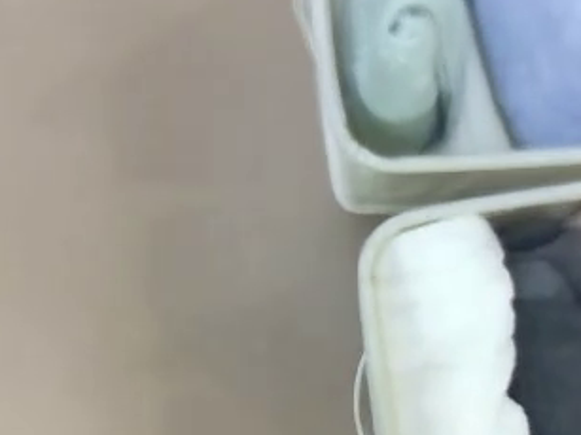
the depth at the spot at (561, 417) (millimeters)? Just the number. -> 356
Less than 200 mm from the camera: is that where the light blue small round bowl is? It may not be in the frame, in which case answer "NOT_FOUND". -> NOT_FOUND
Find a white towel. Give the pixel, then the depth in millimeters. It may not be in the frame, in which case answer "NOT_FOUND". -> (458, 392), 328 mm
